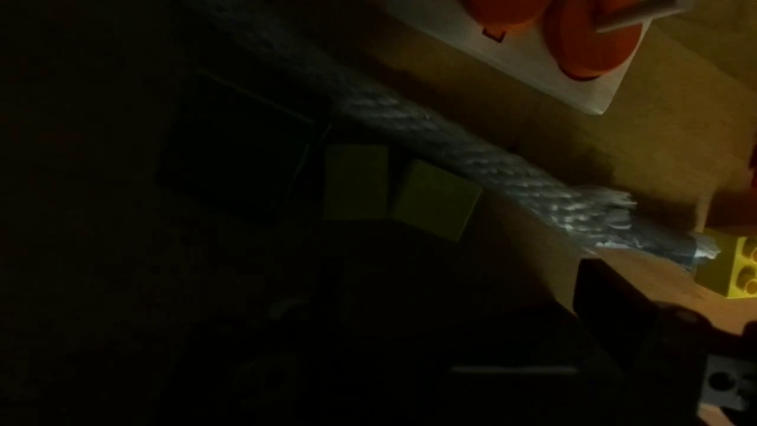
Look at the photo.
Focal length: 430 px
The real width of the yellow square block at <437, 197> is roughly 3.3 centimetres.
